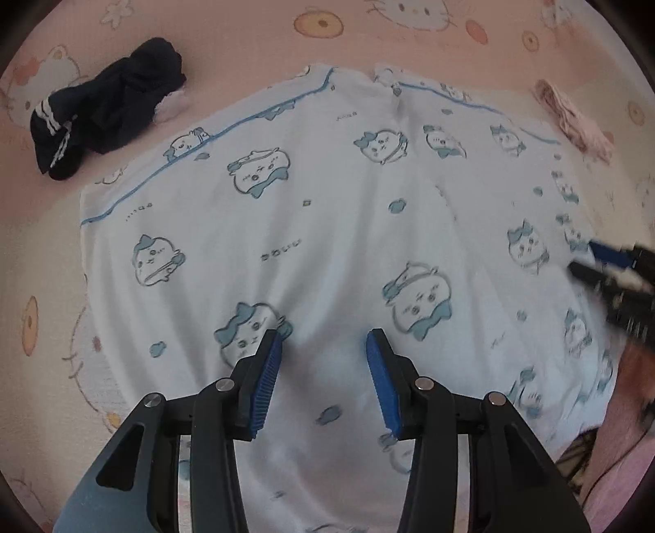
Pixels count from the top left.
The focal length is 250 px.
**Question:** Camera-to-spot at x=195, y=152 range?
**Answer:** Maybe 7.2 in.

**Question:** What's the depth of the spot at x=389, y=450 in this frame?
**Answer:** It's about 4.7 in away.

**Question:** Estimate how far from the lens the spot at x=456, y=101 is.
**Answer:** Maybe 8.4 in.

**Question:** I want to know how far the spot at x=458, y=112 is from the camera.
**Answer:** 8.1 in from the camera.

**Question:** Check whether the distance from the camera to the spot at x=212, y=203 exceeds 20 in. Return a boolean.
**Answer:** false

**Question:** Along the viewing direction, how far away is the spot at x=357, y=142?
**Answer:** 7.2 in from the camera.

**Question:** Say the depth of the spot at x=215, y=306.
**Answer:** Roughly 5.7 in.

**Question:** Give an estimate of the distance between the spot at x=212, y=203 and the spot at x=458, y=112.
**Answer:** roughly 10.4 in

